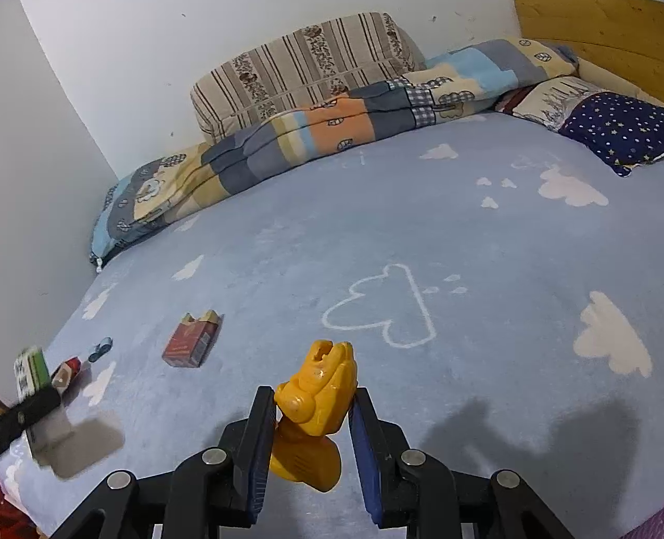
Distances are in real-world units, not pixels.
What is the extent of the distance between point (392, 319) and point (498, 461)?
0.179 metres

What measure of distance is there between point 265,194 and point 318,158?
19.8 cm

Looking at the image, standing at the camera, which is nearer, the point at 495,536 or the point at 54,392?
the point at 495,536

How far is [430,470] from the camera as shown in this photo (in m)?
0.065

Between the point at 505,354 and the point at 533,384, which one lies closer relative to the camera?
the point at 533,384

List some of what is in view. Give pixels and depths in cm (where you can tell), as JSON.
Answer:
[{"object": "red cigarette pack", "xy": [189, 343], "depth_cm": 37.1}, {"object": "box", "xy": [30, 373]}, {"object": "yellow plastic toy", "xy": [317, 399], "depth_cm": 9.4}]

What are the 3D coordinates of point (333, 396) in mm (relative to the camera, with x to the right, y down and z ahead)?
(1, 39, 93)

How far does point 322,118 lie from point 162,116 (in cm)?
75.1

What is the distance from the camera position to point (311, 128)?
826mm

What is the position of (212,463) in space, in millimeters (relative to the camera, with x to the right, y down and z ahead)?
(-29, 47, 64)

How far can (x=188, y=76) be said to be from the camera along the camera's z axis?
1000 mm

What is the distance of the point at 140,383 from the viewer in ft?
1.236

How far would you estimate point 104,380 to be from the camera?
1.374ft

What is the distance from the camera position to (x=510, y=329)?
0.851 feet

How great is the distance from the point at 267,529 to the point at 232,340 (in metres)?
0.241

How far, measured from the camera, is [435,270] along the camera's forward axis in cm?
35.7

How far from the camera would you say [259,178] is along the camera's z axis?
88.8 cm

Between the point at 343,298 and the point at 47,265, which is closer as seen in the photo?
the point at 343,298
